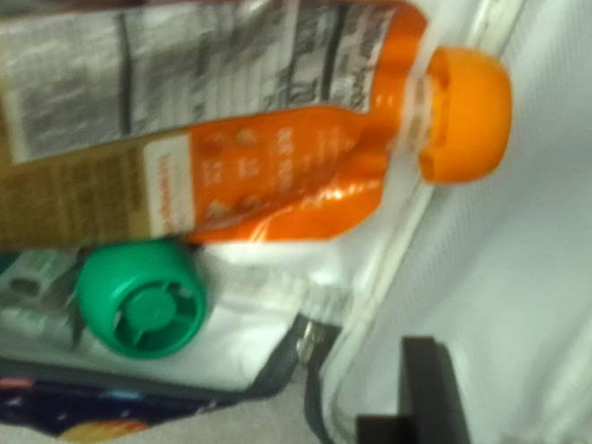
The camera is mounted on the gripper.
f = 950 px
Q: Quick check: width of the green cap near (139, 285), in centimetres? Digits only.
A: 3.2
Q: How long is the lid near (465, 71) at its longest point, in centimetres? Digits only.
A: 3.1
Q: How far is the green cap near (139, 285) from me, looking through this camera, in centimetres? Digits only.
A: 23.6
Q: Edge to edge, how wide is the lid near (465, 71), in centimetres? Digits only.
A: 2.0
